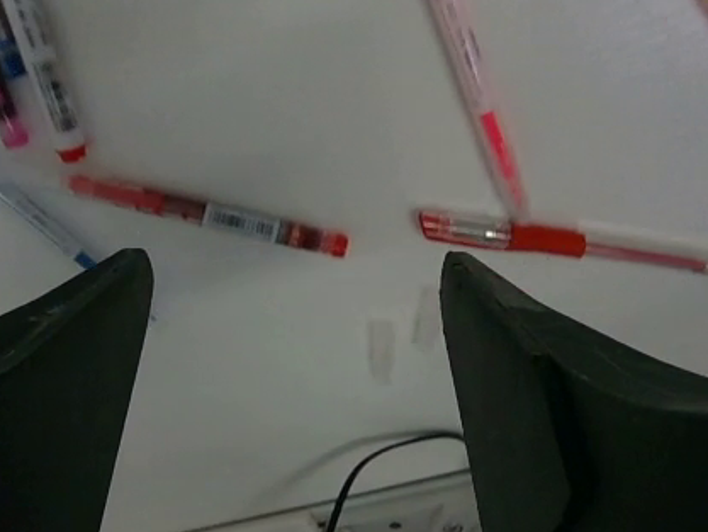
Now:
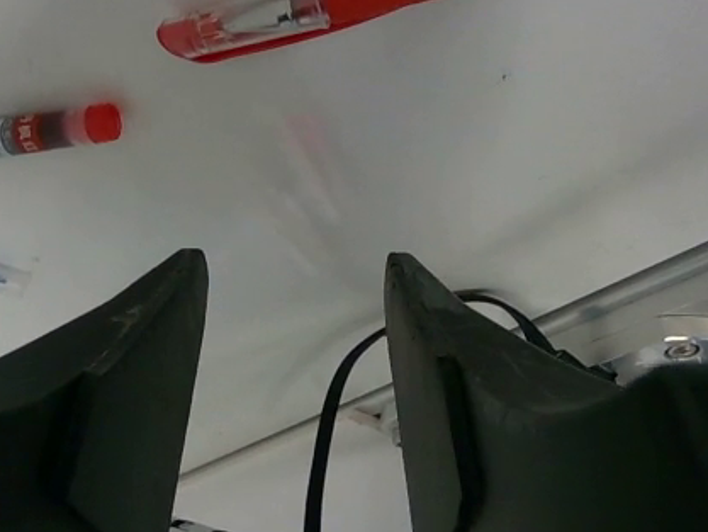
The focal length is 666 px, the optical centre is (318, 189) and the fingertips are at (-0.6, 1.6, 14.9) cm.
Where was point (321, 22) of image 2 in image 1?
[503, 244]
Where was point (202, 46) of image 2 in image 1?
[437, 232]
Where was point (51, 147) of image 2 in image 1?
[305, 247]
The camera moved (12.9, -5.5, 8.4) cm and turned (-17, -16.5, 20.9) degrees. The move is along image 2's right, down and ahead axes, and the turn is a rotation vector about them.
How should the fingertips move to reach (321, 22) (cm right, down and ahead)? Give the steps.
In image 1: (503, 244)
Lens distortion: small
With the camera's turn undone = (503, 244) rotated by (17, 16.5, -20.9) degrees = (713, -82)
Shift in x = 713 - 321 = 392 px
Pixels from centre = 713 - 318 = 395 px
Depth = (focal length * move right - pixels from centre * move ahead) / shift = (666 * 12.9 - 395 * 8.4) / 392 = (8591.4 - 3318) / 392 = 5273.4 / 392 = 13.5 cm
Right of the camera = (x - centre x) * depth / focal length = (321 - 318) * 13.5 / 666 = 0.1 cm
Down from the camera = (y - centre y) * depth / focal length = (22 - 189) * 13.5 / 666 = -3.4 cm
Offset = (right, down, depth) - fingertips = (0.1, -3.4, 13.5) - (-0.6, 1.6, 14.9) = (0.7, -5.0, -1.4) cm
Is that point where the fingertips would close? no
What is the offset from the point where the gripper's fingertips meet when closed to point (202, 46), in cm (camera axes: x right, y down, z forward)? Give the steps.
In image 1: (437, 232)
Lens distortion: small
With the camera's turn undone = (437, 232) rotated by (17, 16.5, -20.9) degrees = (627, -63)
Shift in x = 627 - 202 = 425 px
Pixels from centre = 627 - 318 = 309 px
Depth = (focal length * move right - pixels from centre * move ahead) / shift = (666 * 12.9 - 309 * 8.4) / 425 = (8591.4 - 2595.6) / 425 = 5995.8 / 425 = 14.1 cm
Right of the camera = (x - centre x) * depth / focal length = (202 - 318) * 14.1 / 666 = -2.5 cm
Down from the camera = (y - centre y) * depth / focal length = (46 - 189) * 14.1 / 666 = -3.0 cm
Offset = (right, down, depth) - fingertips = (-2.5, -3.0, 14.1) - (-0.6, 1.6, 14.9) = (-1.9, -4.6, -0.8) cm
Is that point where the fingertips would close? no
